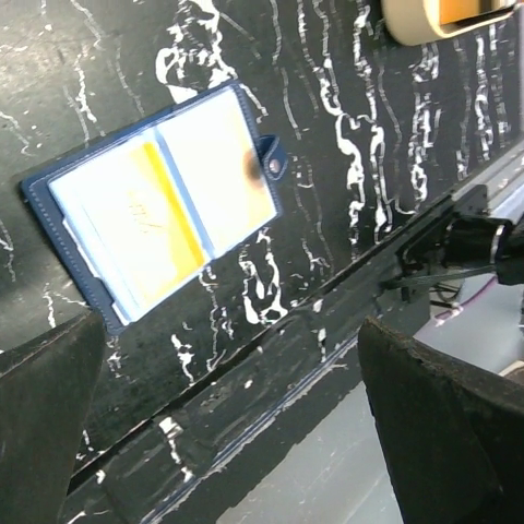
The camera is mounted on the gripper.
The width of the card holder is 9.7 centimetres.
